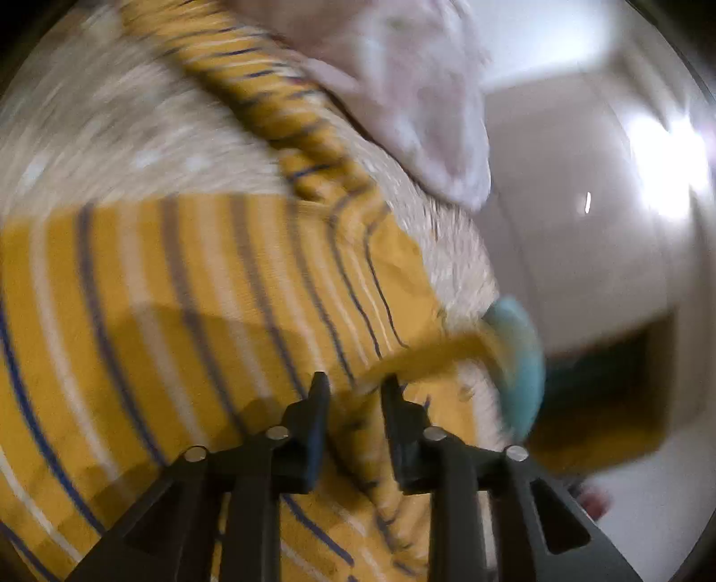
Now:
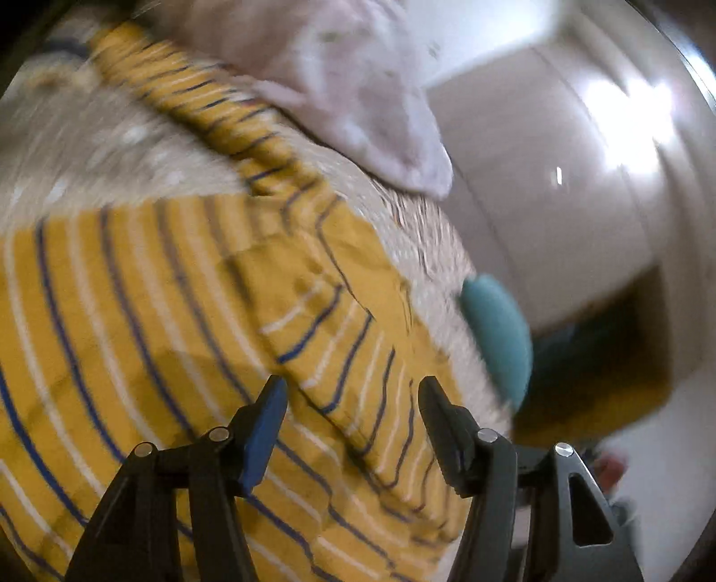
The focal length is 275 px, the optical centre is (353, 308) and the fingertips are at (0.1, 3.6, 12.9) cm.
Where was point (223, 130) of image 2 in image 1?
[265, 108]
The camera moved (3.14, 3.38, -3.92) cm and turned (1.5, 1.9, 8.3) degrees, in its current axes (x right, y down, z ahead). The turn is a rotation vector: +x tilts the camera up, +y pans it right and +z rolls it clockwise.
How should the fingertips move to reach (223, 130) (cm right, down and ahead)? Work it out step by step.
Same point in image 1: (265, 108)
Lens distortion: too large to triangulate
Estimated depth ≈ 18.1 cm
Right of the camera ≈ -11.1 cm
Down from the camera ≈ -15.3 cm
From the fingertips = (right, down, depth) − fingertips = (-11.1, -15.3, 18.1) − (0.1, 3.6, 12.9) = (-11.2, -18.9, 5.2) cm
Between the fingers? no
